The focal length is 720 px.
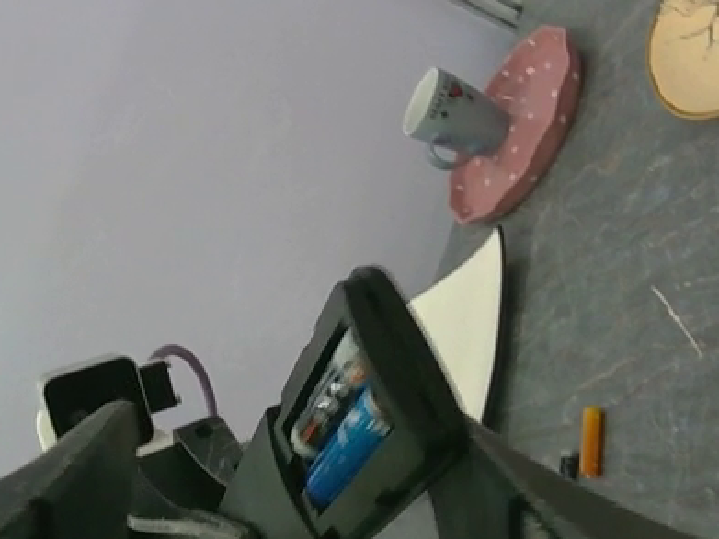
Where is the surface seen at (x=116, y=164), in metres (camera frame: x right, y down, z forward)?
(-0.261, -0.113, 0.762)

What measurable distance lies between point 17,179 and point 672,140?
0.61 m

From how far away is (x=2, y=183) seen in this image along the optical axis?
724 millimetres

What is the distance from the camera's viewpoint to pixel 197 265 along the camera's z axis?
0.78 m

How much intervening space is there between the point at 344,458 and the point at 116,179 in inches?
27.31

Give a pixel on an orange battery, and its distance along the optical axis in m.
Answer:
[589, 440], 0.441 m

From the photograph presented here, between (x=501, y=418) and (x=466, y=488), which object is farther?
(x=501, y=418)

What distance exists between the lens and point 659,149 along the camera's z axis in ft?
1.68

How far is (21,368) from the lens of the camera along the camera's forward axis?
2.332 ft

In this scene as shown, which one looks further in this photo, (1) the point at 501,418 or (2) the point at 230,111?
(2) the point at 230,111

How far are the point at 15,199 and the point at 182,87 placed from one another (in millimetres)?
217

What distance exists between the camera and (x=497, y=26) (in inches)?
36.16

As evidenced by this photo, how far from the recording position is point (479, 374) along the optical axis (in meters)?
0.59

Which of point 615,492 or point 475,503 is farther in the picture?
point 615,492

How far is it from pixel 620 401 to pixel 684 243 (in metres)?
0.10

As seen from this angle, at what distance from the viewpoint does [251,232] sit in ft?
2.62

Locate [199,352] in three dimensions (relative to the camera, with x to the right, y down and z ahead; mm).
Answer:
(-174, 90, 767)

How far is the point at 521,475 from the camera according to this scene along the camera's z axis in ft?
0.34
